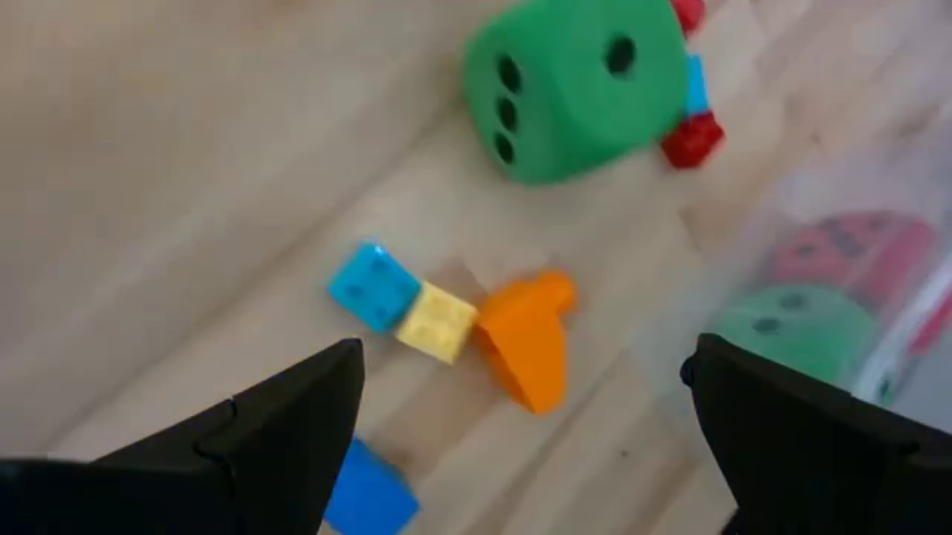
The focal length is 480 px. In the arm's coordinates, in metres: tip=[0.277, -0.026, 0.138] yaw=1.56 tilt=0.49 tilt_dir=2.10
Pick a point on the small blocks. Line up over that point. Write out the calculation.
Small blocks: at (524, 370)
Going straight down, the gripper lands at: (386, 286)
Gap right in the picture ≈ 0.069 m
Gap up in the picture ≈ -0.046 m
Picture right, in the arm's axes = (cos(yaw), sin(yaw)) = (cos(1.56), sin(1.56)) = (0.011, 1.000)
Picture up, in the arm's axes = (-sin(yaw), cos(yaw)) = (-1.000, 0.011)
Move = gap right × picture right + gap up × picture up = 0.069 × (0.011, 1.000) + (-0.046) × (-1.000, 0.011) = (0.047, 0.068) m
Target = tip + move = (0.277, -0.026) + (0.047, 0.068) = (0.324, 0.042) m
Length of the move = √(0.047² + 0.068²) = 0.083 m
Lined up before the move (within 0.02 m)? 0.083 ≥ 0.02, so no
